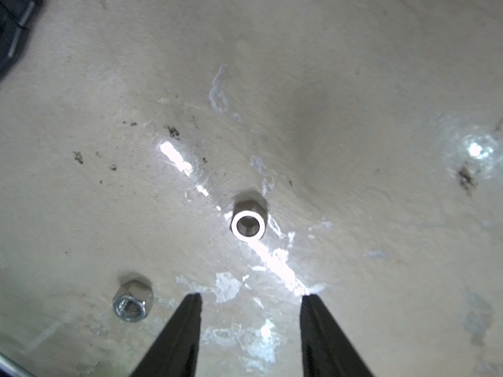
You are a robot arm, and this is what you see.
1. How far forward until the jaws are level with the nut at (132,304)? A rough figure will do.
1 inch
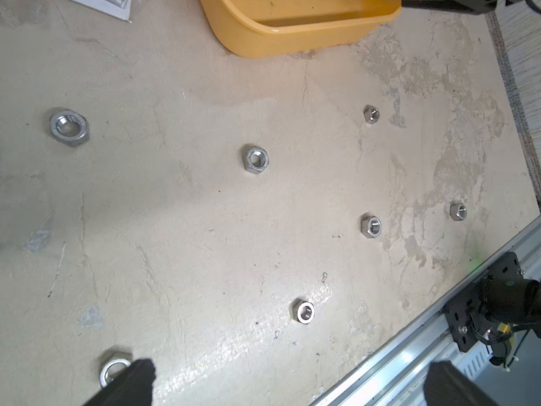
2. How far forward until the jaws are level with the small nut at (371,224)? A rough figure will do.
10 inches
